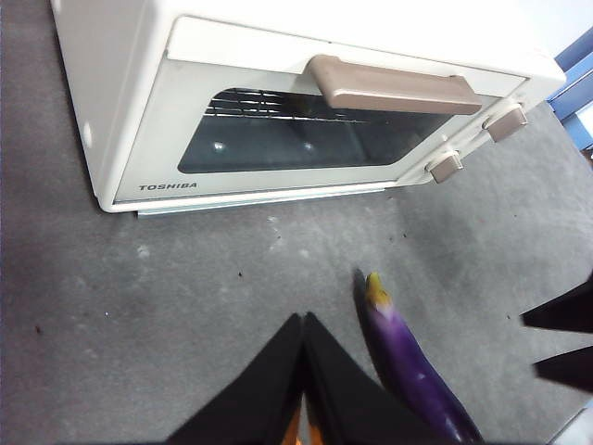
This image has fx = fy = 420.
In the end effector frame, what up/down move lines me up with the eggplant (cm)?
18.5 cm down.

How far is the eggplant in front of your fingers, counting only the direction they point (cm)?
About 19.5 cm.

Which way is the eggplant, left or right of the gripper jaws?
Right.

